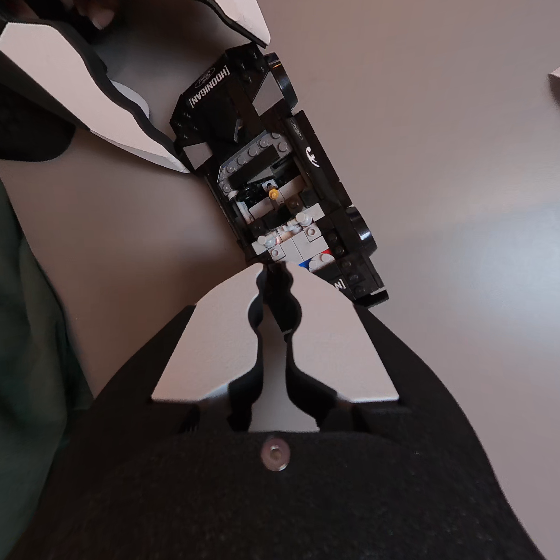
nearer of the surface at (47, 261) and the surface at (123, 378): surface at (123, 378)
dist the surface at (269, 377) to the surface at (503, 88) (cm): 22
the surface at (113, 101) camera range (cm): 13
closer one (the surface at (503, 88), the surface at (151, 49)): surface at (503, 88)
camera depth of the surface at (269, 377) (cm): 19
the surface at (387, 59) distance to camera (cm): 14
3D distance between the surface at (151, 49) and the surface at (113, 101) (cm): 8
